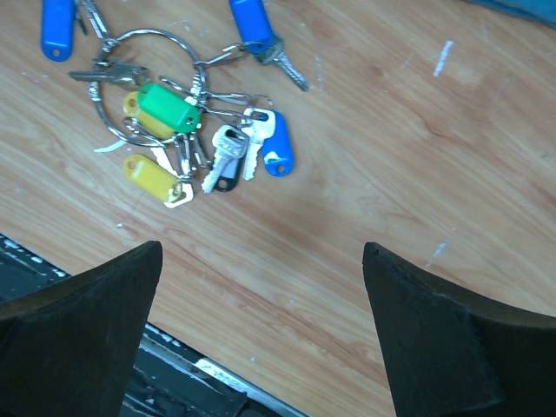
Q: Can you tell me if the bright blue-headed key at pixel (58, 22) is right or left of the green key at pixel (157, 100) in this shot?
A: left
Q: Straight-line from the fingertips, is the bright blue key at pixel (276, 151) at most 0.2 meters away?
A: yes
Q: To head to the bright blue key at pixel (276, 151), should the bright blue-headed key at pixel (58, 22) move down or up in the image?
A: down
